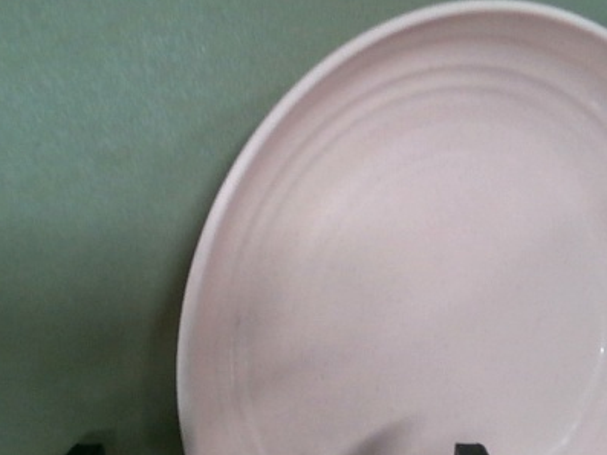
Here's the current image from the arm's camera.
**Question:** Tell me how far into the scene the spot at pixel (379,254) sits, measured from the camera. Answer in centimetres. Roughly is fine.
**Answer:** 18 centimetres

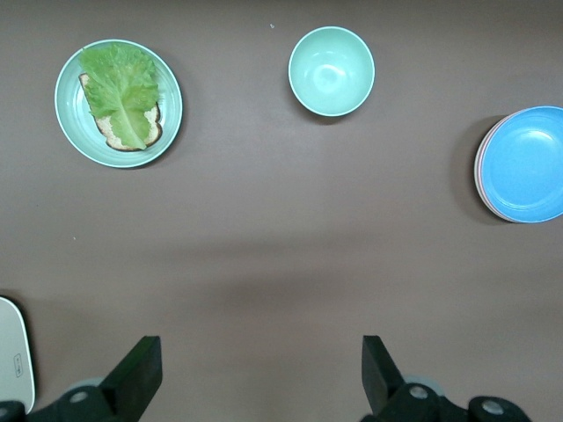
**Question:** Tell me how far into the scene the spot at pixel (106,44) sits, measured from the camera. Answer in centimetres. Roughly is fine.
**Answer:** 54 centimetres

